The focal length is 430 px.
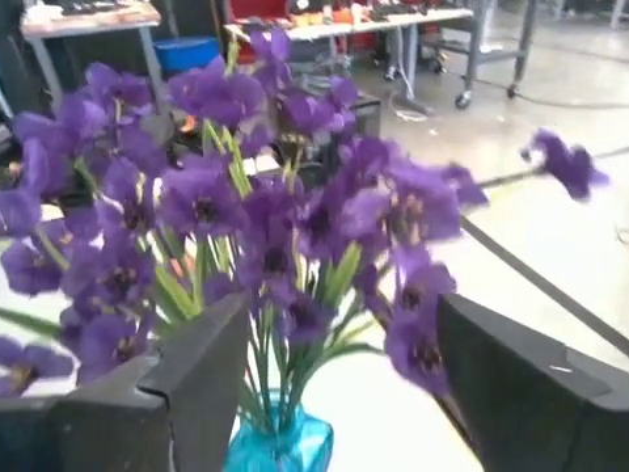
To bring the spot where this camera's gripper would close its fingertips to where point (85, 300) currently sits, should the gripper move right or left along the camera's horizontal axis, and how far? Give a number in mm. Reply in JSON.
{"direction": "left", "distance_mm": 94}

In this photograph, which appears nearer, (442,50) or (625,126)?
(625,126)

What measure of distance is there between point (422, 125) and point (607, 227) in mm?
1644

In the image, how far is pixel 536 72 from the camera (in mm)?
4418

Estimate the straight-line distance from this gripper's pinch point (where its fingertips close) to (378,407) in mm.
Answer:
364

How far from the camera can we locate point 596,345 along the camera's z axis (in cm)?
155.9

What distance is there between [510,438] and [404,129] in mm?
3519

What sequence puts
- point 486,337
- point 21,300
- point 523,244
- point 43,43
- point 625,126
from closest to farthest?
point 486,337 < point 21,300 < point 523,244 < point 43,43 < point 625,126

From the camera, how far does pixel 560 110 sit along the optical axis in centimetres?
357.0

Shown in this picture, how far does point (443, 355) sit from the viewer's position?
100 mm

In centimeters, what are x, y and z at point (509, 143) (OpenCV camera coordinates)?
(139.9, -66.6, 307.3)

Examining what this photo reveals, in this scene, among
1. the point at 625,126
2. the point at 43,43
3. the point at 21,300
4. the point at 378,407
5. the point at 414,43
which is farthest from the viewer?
the point at 414,43

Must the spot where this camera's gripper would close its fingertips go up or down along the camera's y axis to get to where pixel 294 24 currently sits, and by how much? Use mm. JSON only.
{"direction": "up", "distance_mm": 1566}

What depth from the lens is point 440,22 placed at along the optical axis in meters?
3.480

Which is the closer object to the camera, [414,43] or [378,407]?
[378,407]

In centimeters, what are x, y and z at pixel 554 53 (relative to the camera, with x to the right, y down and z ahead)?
(280.6, -213.7, 497.9)

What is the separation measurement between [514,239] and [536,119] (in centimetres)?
177.0

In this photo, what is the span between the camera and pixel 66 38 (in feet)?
8.228

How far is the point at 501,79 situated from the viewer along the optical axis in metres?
4.187

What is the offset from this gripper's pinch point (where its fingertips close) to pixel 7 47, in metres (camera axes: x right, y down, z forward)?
(-0.433, -0.279, 0.459)

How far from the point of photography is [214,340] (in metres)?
0.076

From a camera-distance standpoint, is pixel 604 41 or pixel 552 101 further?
pixel 604 41

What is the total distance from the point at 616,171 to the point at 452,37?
2164mm

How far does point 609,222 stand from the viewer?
222.2cm

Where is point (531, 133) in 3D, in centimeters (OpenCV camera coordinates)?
(162.5, -77.3, 320.2)

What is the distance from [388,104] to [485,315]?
4.034 meters

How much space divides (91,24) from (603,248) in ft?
9.582
